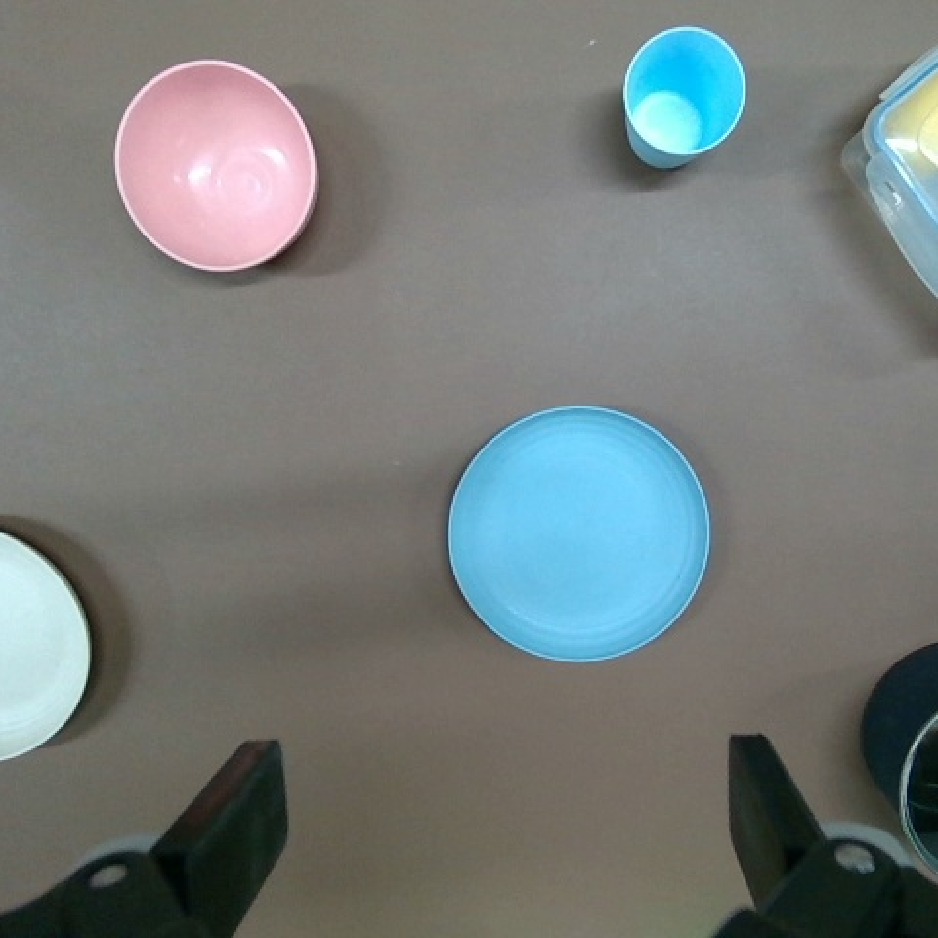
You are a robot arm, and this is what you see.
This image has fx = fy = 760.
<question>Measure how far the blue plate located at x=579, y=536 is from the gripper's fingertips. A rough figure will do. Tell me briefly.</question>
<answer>Roughly 43 centimetres.</answer>
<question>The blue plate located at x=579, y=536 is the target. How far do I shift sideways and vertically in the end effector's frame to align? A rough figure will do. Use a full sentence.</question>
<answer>It's 3 centimetres to the right and 4 centimetres down in the gripper's frame.</answer>
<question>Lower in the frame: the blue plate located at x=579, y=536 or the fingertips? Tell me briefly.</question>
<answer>The fingertips are lower in the frame.</answer>
